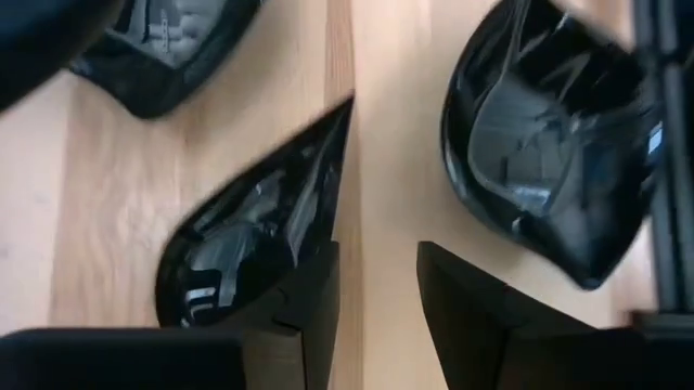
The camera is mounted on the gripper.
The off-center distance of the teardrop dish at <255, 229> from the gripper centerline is 4.3 centimeters left.
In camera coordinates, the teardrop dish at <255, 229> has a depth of 12.4 centimeters.
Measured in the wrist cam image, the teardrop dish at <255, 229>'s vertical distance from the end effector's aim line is 0.3 centimeters up.
